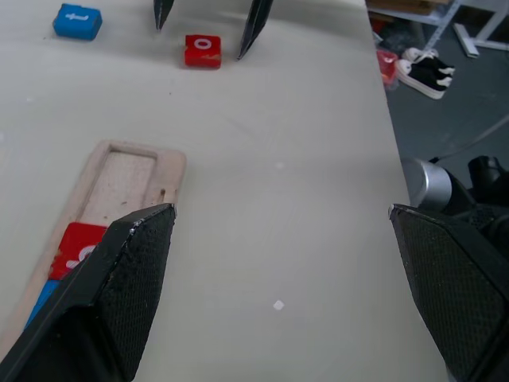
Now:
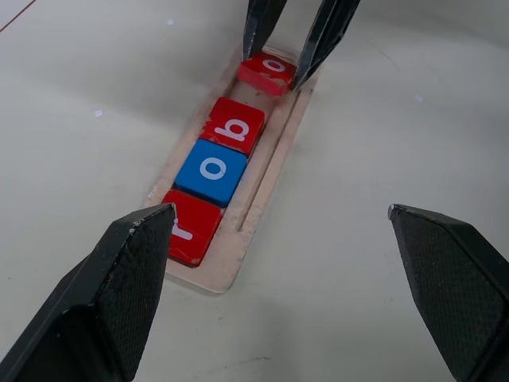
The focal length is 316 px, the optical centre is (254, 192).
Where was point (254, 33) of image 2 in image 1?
moved
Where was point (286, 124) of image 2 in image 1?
hidden
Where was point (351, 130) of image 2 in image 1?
[216, 226]
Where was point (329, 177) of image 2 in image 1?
[200, 287]
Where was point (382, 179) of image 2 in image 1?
[255, 271]
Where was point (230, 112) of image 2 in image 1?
[80, 240]
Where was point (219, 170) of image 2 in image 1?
hidden
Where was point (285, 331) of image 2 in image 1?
out of view
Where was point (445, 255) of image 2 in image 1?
on the gripper
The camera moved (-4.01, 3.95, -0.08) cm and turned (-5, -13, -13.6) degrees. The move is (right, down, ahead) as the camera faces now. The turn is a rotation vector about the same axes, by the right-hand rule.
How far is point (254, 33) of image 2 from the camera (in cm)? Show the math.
In image 1: it moved, so can't triangulate
Depth by eye ≈ 17.8 cm
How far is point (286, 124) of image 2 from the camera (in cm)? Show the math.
In image 1: hidden, so can't triangulate
Depth by eye ≈ 18.4 cm
